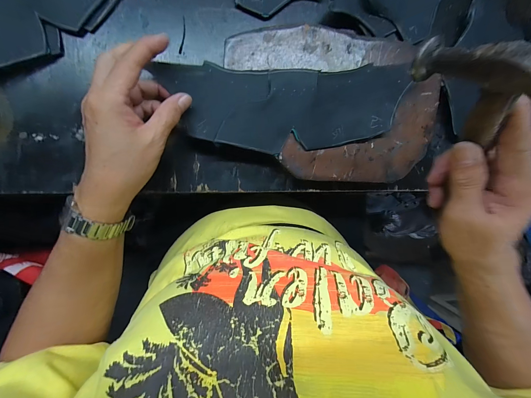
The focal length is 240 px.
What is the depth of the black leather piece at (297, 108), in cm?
27.0
